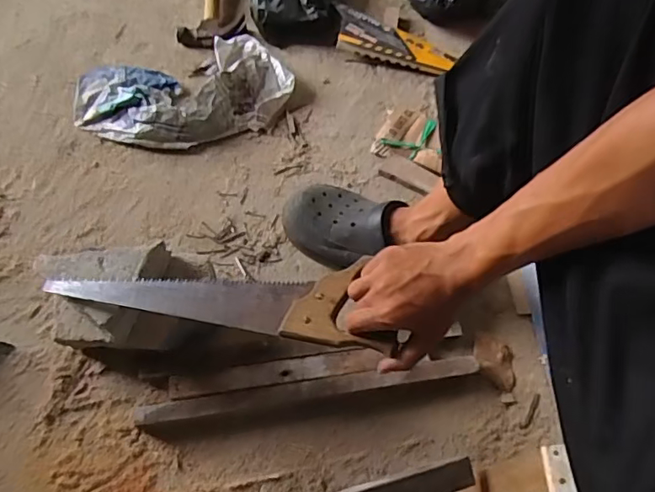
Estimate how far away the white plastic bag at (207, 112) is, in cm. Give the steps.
Endpoints: (75, 126), (291, 71)
True size: about 39.0 cm
Size in pixels = sqrt((291 - 75)^2 + (126 - 71)^2) = 223 px
Focal length: about 530 px
Depth = focal length * true size / size in pixels = 530 * 39.0 / 223 = 92.7 cm
